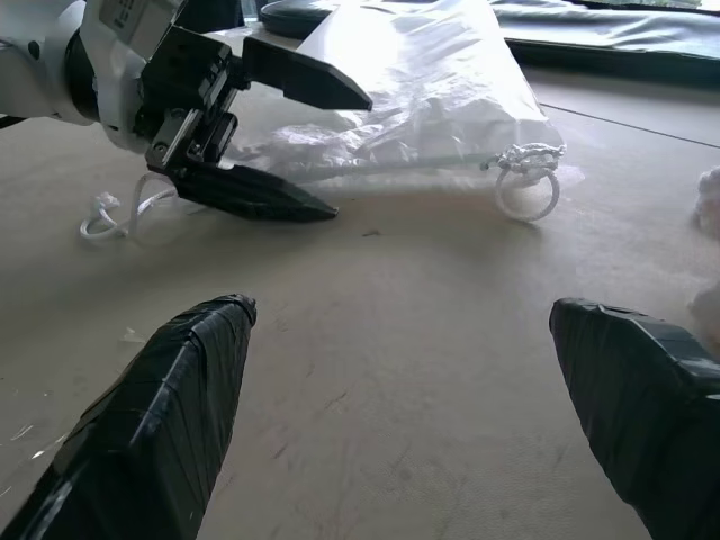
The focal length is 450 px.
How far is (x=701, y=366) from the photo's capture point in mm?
62

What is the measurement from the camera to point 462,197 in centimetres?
23.6

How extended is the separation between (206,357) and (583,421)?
7.2cm

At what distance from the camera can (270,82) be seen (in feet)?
0.780

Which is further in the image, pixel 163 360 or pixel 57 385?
pixel 57 385

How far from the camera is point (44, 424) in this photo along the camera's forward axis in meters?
0.153

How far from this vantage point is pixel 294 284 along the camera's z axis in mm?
192

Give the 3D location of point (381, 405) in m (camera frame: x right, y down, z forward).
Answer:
(0.008, 0.044, 0.143)

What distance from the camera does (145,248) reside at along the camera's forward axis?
22.2 centimetres

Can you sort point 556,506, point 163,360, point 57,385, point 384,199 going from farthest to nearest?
point 384,199 > point 57,385 > point 556,506 > point 163,360

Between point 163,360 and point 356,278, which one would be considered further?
point 356,278

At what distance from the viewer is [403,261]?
0.197 meters

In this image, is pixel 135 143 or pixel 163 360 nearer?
pixel 163 360

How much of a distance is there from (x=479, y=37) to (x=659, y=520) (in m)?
0.303

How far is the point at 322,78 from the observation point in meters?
0.229

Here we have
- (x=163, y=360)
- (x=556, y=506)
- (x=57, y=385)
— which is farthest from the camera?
(x=57, y=385)

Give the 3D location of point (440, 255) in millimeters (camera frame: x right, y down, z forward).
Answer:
(38, -6, 198)

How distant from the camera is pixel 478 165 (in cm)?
22.4

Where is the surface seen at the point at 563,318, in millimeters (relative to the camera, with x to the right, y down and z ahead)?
(44, 10, 95)

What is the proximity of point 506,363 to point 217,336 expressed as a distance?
105mm

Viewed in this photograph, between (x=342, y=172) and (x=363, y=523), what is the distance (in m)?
0.167

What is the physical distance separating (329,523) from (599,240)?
161mm

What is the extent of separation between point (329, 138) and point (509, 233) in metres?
0.111
